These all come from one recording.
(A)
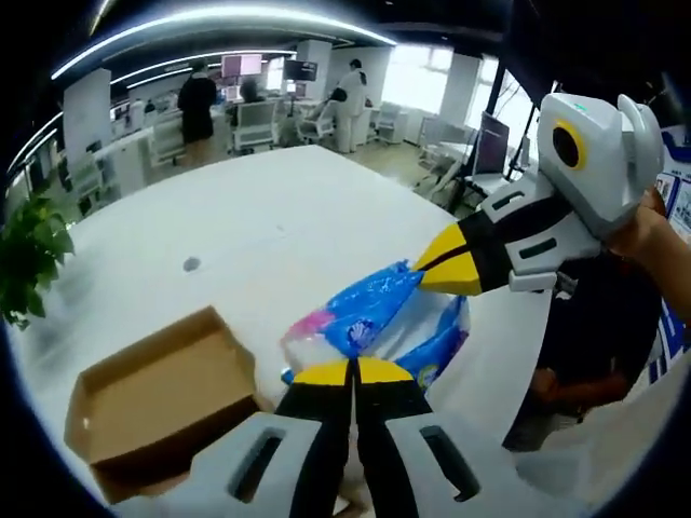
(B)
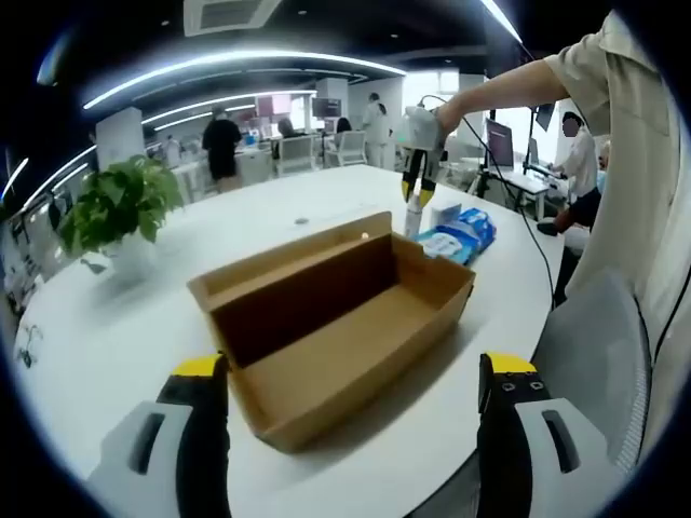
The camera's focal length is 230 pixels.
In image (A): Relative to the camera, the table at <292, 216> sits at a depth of 54 cm.
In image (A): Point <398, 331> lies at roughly 14 cm from the camera.
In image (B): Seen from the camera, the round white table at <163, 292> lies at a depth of 35 cm.
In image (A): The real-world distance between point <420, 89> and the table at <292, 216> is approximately 502 cm.
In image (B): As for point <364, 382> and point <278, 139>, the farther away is point <278, 139>.
